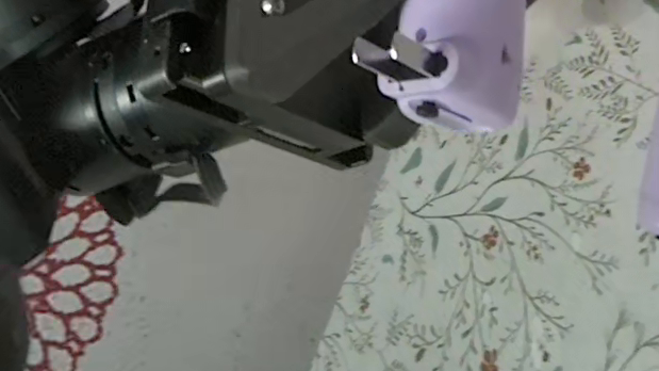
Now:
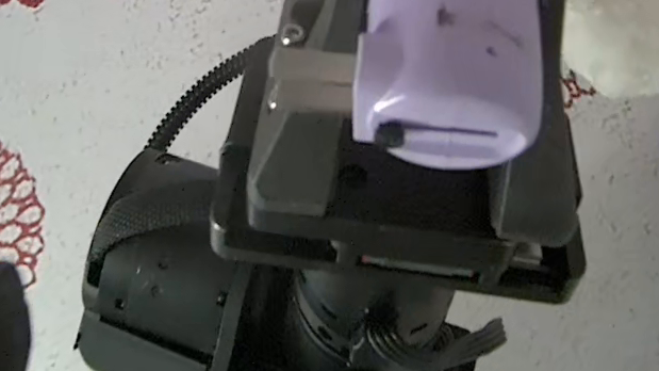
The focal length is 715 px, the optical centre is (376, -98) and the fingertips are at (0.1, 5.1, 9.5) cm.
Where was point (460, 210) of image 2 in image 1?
[337, 112]
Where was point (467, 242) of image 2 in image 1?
[334, 134]
